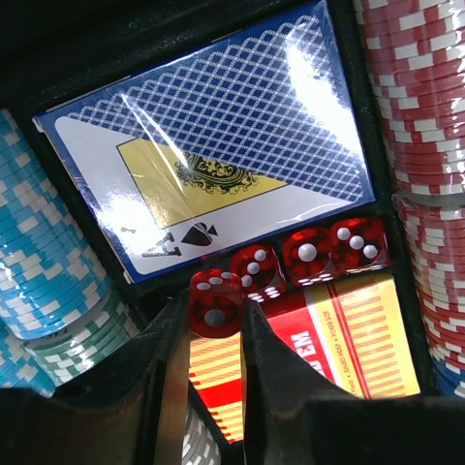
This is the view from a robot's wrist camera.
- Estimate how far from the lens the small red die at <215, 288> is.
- about 13.5 cm
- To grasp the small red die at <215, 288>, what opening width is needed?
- about 1.8 cm
